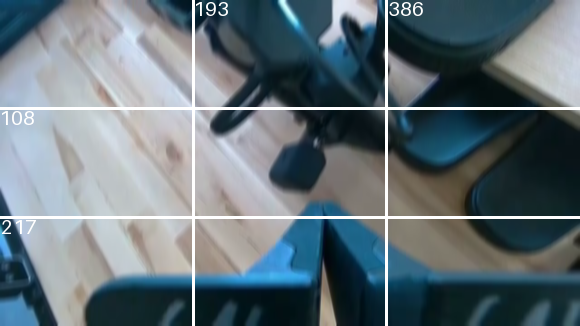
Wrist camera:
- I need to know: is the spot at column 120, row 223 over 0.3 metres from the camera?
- yes
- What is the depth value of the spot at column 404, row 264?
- 0.062 metres
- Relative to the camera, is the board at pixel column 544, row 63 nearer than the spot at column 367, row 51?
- yes
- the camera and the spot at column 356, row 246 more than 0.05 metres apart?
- yes
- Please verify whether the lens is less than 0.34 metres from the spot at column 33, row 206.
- no
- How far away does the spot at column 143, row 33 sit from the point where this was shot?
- 0.497 metres
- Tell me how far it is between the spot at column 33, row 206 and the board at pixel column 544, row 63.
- 0.633 metres
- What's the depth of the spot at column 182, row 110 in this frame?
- 0.431 metres
